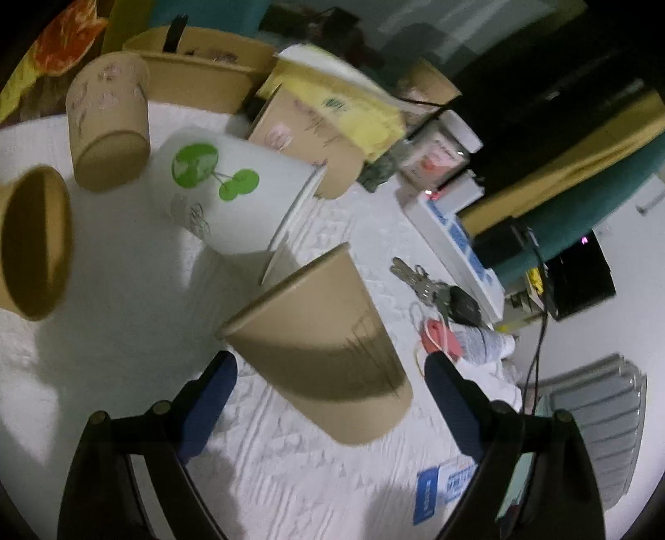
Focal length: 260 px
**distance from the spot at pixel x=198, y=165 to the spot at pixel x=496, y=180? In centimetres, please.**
about 77.0 cm

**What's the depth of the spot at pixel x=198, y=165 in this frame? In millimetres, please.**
about 98 mm

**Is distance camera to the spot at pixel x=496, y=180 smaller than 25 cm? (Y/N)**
N

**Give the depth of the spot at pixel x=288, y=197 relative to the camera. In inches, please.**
about 4.1 in

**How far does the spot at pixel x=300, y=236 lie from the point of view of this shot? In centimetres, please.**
about 18.4 cm

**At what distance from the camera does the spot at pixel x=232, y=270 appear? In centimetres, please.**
about 14.6 cm

